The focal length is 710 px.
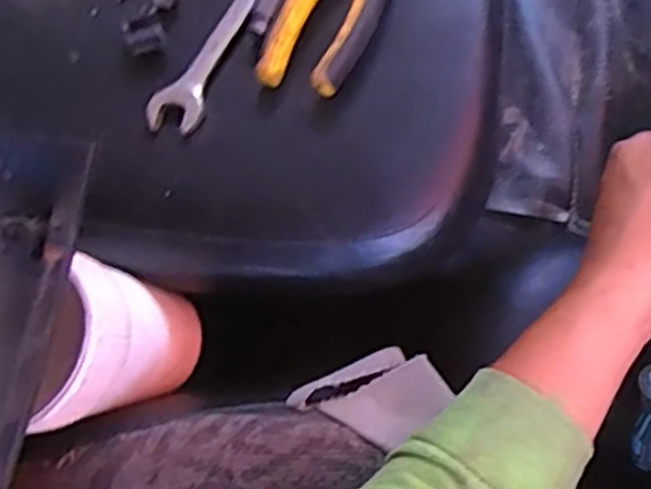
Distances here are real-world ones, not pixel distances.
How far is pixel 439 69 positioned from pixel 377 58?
0.113 ft

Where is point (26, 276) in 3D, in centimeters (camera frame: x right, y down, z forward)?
(-11.8, 1.3, 33.6)

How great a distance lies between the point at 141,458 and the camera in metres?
0.37

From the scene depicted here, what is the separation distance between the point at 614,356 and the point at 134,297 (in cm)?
24.2

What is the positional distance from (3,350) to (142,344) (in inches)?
2.54

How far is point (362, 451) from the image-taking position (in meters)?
0.36

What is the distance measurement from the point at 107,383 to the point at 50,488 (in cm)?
6.0

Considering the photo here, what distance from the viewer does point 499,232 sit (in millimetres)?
455

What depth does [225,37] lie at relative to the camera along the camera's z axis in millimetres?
422

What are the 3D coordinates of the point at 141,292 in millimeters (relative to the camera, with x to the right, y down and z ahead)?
(-89, 25, 407)

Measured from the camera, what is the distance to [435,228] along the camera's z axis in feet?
1.24

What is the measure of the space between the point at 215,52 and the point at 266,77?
0.04 metres

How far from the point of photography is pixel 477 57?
15.31 inches

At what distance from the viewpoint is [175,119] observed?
1.347ft

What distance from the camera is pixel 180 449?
36.9 cm

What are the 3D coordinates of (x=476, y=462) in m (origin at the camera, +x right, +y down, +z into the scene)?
(0.067, 0.095, 0.302)

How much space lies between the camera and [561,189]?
0.45m
